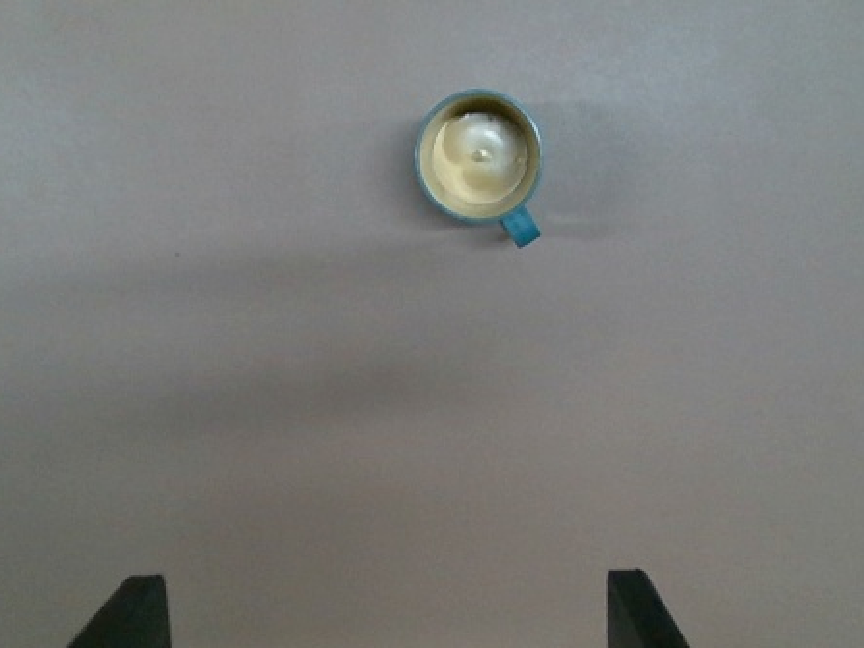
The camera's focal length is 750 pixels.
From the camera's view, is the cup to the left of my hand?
no
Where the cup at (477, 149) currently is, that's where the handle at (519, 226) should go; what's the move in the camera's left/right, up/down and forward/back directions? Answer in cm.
left 2.9, up 6.2, forward 3.4
